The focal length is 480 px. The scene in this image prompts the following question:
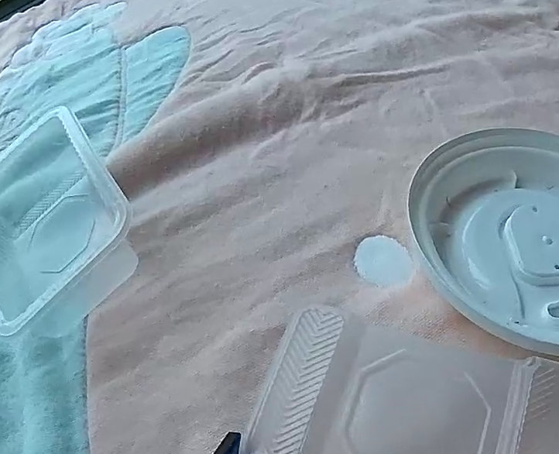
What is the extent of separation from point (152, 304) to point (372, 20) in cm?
20.9

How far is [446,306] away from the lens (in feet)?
0.45

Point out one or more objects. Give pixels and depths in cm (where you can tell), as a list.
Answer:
- blanket (330, 43): 25.0 cm
- clear tray (45, 220)
- white round lid (548, 245): 14.0 cm

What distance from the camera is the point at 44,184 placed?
20.6 cm

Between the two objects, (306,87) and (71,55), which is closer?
(306,87)

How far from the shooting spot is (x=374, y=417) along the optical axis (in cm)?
9.8

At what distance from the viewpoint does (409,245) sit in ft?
0.51

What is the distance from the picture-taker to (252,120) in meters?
0.21

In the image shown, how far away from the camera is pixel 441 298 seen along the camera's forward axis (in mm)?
140

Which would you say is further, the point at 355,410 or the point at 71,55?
the point at 71,55

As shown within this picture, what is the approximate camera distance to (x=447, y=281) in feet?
0.42

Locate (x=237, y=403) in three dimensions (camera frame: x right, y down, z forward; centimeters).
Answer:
(-1.3, 4.9, 12.9)

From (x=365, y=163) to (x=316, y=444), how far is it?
118 millimetres

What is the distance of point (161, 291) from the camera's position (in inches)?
6.23

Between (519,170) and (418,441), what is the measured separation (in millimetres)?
120

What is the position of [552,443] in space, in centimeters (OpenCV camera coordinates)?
(6.0, 4.8, 8.7)

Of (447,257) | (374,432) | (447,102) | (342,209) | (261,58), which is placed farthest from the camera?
(261,58)

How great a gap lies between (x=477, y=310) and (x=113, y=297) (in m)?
0.12
